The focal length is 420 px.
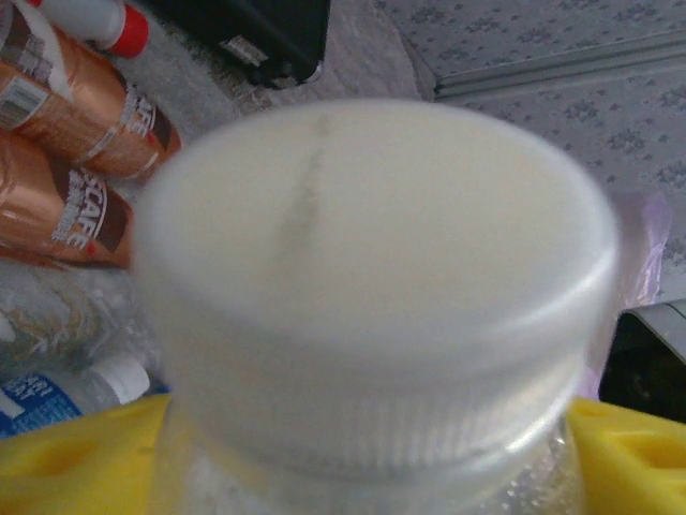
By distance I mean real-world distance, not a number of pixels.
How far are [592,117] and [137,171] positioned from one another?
2.307 feet

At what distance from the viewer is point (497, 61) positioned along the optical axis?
2.360ft

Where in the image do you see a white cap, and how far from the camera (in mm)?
(375,269), 65 mm

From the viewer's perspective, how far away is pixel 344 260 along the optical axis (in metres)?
0.066

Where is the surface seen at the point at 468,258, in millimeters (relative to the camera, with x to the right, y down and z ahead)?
(20, 0, 68)

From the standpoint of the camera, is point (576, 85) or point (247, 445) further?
point (576, 85)

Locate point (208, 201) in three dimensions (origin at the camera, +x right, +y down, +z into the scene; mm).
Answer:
(-25, -10, 76)

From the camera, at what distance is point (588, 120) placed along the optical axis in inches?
26.91

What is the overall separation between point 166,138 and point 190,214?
20.4 cm

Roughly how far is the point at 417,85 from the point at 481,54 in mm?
130

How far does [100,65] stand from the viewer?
0.688ft

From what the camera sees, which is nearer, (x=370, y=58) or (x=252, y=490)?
(x=252, y=490)

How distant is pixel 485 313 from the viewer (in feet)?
0.204

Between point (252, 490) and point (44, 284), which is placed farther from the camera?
point (44, 284)

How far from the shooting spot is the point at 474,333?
0.061m

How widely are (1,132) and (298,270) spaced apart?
0.192m

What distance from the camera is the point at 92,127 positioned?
0.208 meters

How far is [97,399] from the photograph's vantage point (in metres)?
0.221
